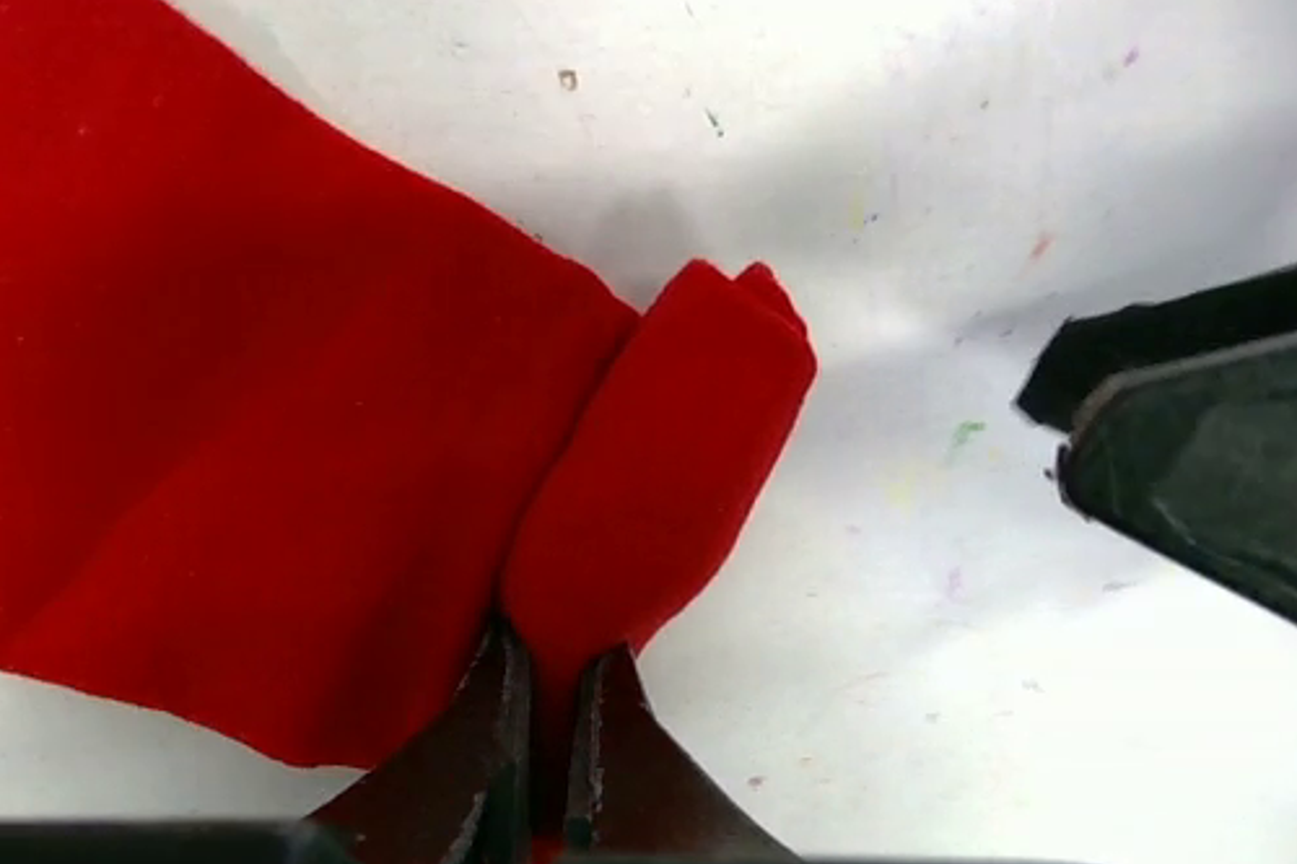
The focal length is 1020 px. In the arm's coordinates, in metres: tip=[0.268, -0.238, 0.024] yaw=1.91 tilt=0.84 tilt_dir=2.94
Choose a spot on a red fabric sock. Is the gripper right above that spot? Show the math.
Red fabric sock: at (185, 406)
Going straight down, the gripper lands at: (527, 625)
Error right in the image: about -0.050 m
Error up in the image: about 0.037 m
Image right, in the arm's axes = (cos(yaw), sin(yaw)) = (cos(1.91), sin(1.91)) = (-0.333, 0.943)
Image up, in the arm's axes = (-sin(yaw), cos(yaw)) = (-0.943, -0.333)
Move = error right * image right + error up * image up = -0.050 * (-0.333, 0.943) + 0.037 * (-0.943, -0.333) = (-0.018, -0.059) m
New position = tip + move = (0.268, -0.238) + (-0.018, -0.059) = (0.250, -0.297) m
Distance to move = sqrt((-0.018)^2 + (-0.059)^2) = 0.062 m
Lined up (within 0.02 m)? 0.062 >= 0.02, so no
